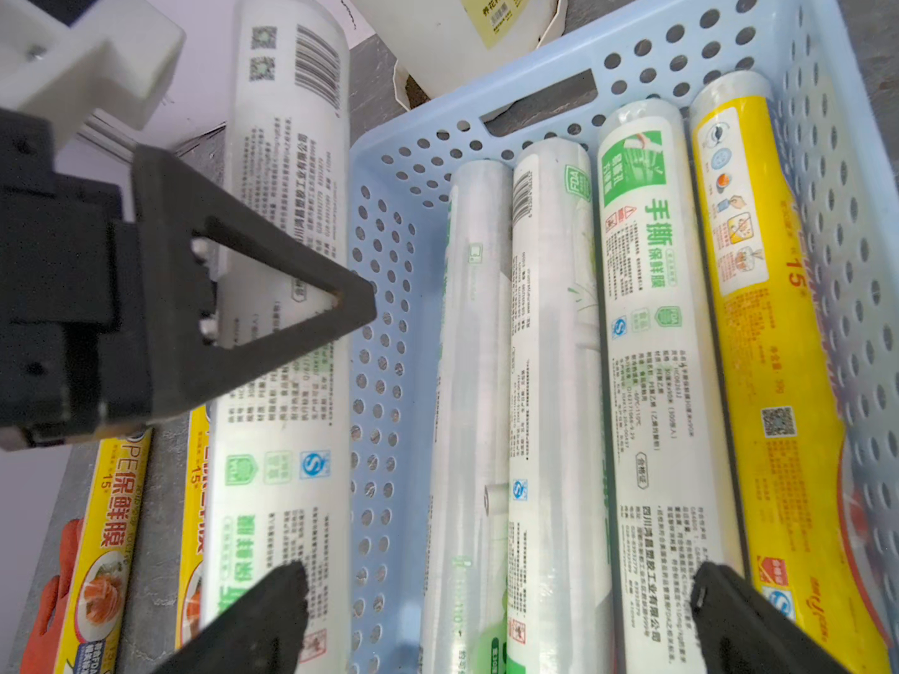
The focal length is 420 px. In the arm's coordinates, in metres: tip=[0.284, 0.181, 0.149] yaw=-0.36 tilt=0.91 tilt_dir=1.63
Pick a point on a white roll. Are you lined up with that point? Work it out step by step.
White roll: pixel (278, 458)
Spot straight below the gripper: (601, 562)
Offset right in the picture ≈ -0.080 m
Offset up in the picture ≈ 0.032 m
Picture right, in the arm's axes = (cos(yaw), sin(yaw)) = (cos(-0.36), sin(-0.36)) = (0.936, -0.352)
Picture up, in the arm's axes = (-sin(yaw), cos(yaw)) = (0.352, 0.936)
Move = offset right × picture right + offset up × picture up = -0.080 × (0.936, -0.352) + 0.032 × (0.352, 0.936) = (-0.064, 0.058) m
Goal = tip + move = (0.284, 0.181) + (-0.064, 0.058) = (0.220, 0.239) m
Length of the move = √((-0.064)² + 0.058²) = 0.086 m
Lined up (within 0.02 m)? 0.086 ≥ 0.02, so no
